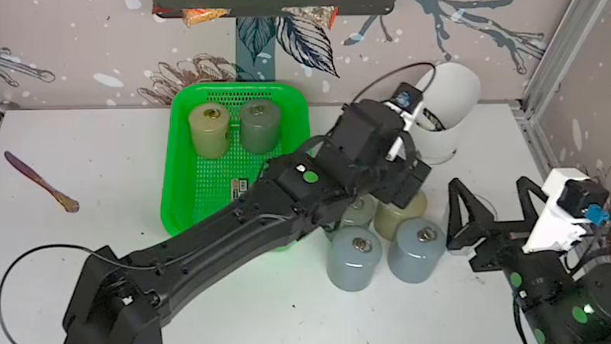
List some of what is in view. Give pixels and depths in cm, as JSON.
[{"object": "purple gold butter knife", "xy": [70, 205], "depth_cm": 106.9}]
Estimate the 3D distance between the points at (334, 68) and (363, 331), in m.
0.56
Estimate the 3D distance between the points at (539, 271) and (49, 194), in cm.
84.1
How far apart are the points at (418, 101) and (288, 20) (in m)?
0.51
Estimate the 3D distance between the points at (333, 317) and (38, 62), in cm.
78.3
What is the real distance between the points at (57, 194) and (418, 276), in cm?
68.1
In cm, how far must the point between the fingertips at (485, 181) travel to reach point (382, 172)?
11.9
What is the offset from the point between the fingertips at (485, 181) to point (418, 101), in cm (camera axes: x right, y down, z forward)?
-7.0, -9.7, 2.7
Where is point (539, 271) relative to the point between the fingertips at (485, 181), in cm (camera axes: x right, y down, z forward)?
1.4, 8.7, -9.3
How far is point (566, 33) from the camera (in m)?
1.11
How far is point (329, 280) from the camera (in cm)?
96.6
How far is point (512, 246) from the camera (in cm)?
58.0
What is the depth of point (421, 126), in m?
1.06
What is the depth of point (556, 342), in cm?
54.4
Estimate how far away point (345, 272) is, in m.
0.92
